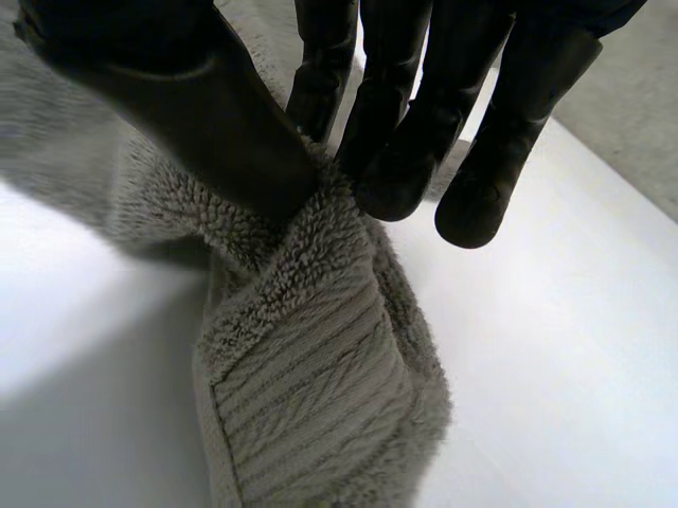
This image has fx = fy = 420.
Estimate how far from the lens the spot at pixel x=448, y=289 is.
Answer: Roughly 229 millimetres.
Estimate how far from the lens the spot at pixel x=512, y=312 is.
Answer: Roughly 244 millimetres.
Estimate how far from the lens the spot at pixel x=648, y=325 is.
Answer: Roughly 320 millimetres.
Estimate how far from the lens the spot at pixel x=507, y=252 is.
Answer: Roughly 285 millimetres.
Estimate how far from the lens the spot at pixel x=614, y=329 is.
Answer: Roughly 290 millimetres.
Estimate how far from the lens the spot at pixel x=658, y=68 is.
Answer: Roughly 507 millimetres.
